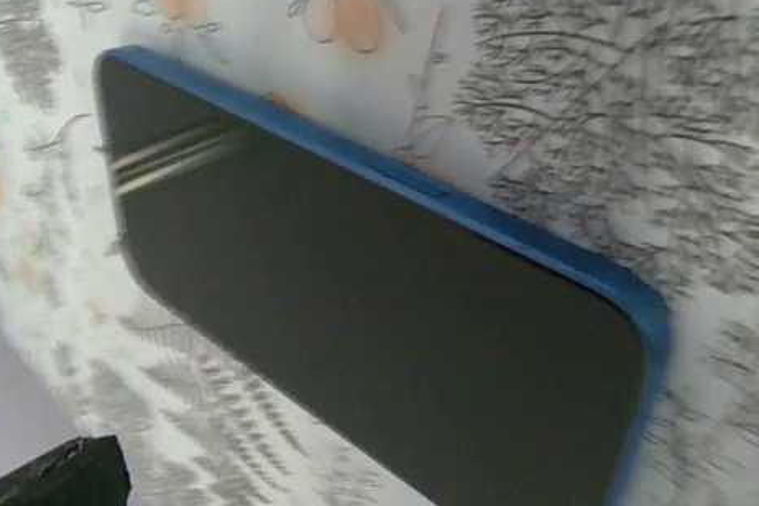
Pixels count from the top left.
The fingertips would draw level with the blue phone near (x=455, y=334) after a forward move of 3.5 centimeters.
